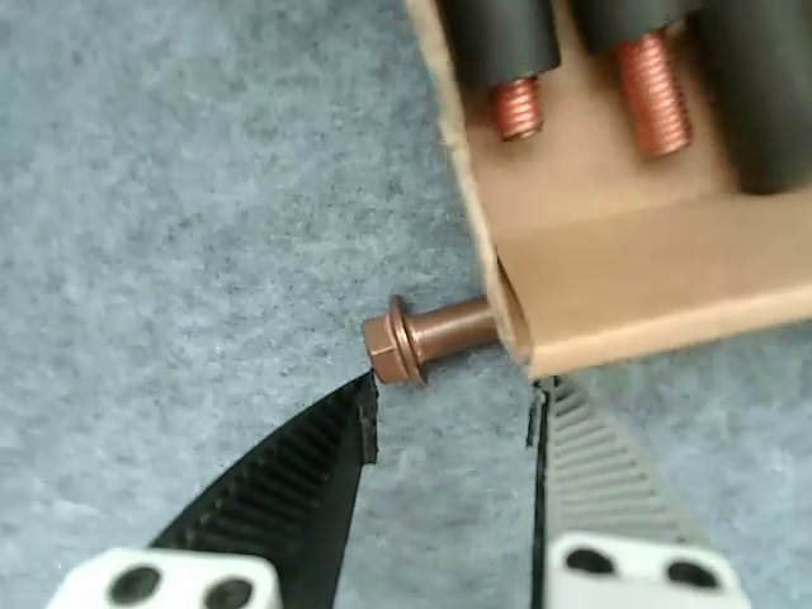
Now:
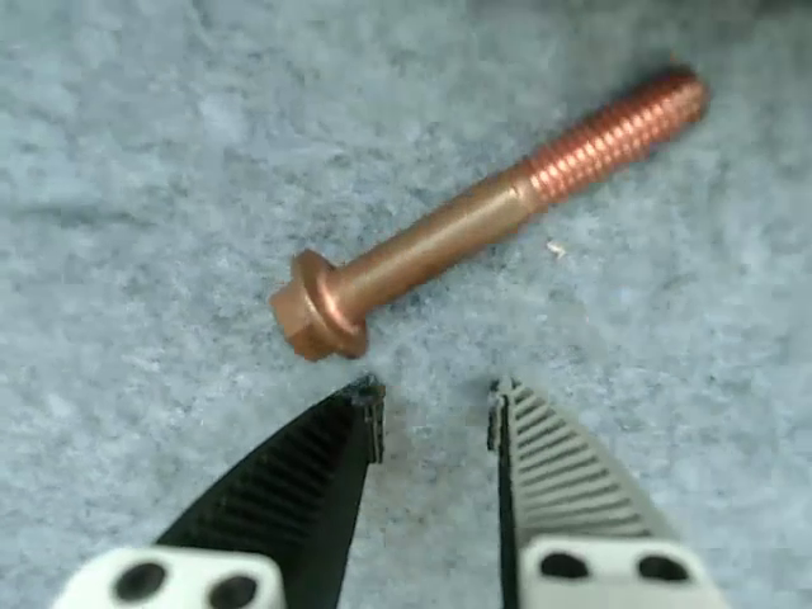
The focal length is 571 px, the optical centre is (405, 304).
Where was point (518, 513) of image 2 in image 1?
on the gripper
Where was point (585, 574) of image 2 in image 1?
on the gripper
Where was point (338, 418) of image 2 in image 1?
on the gripper
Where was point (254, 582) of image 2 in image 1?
on the gripper
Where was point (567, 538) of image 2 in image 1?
on the gripper
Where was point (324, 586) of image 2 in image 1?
on the gripper
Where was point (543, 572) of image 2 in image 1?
on the gripper
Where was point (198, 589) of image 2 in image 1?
on the gripper
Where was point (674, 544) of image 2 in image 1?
on the gripper
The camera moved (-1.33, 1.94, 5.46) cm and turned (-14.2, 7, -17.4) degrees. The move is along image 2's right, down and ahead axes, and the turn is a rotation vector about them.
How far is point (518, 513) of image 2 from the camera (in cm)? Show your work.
Same point in image 1: it moves with the camera, so can't triangulate
Depth: about 8.6 cm
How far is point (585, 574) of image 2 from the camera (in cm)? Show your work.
Same point in image 1: it moves with the camera, so can't triangulate
Depth: about 7.5 cm
